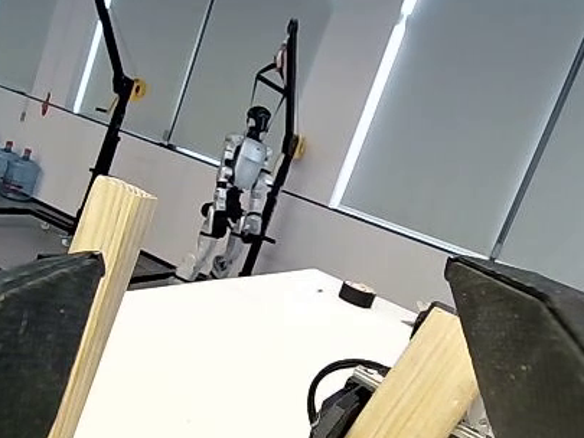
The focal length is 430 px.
Of the spot at pixel [407, 422] and the spot at pixel [29, 430], the one with the larger depth is the spot at pixel [407, 422].
The z-distance from the camera to the spot at pixel [323, 281] is 117.8 cm.
The distance between the lens and the spot at pixel [195, 412] is 44.6 cm.
In this image, the depth of the spot at pixel [519, 185] is roughly 243.2 cm.
Measured from the camera, the spot at pixel [540, 170] is 239.2 cm away.
Relative to the camera, the spot at pixel [538, 167] sits at a depth of 239.6 cm.
